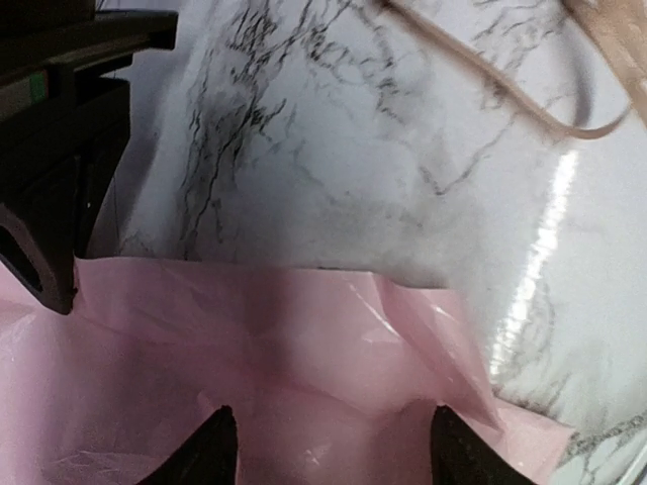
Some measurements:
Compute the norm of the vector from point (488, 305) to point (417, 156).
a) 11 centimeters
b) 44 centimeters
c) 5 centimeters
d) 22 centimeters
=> c
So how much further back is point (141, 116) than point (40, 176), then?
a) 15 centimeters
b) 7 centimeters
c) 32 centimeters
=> b
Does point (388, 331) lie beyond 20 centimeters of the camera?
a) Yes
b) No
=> b
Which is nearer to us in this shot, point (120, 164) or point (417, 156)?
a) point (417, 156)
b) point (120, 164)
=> a
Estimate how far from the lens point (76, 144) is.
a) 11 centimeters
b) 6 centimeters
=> b
